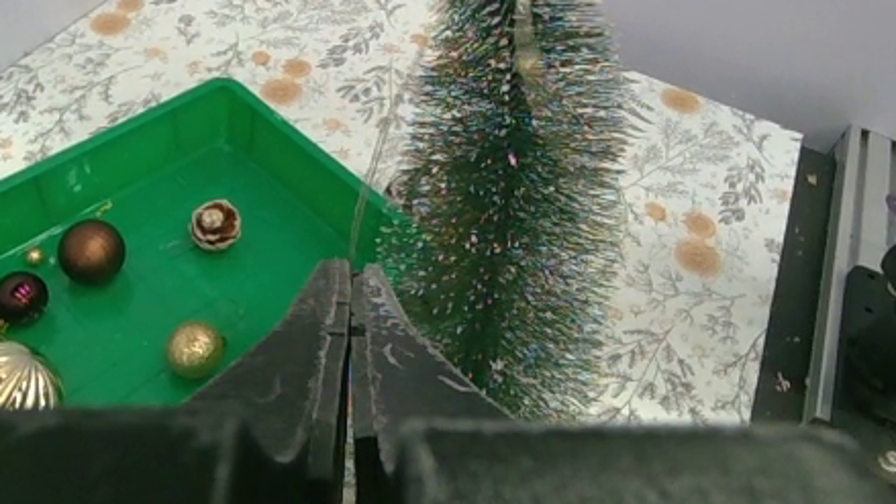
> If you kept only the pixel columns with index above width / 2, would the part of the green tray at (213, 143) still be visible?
No.
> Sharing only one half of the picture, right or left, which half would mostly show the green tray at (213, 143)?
Left.
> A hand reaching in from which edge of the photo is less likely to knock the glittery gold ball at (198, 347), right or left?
Right.
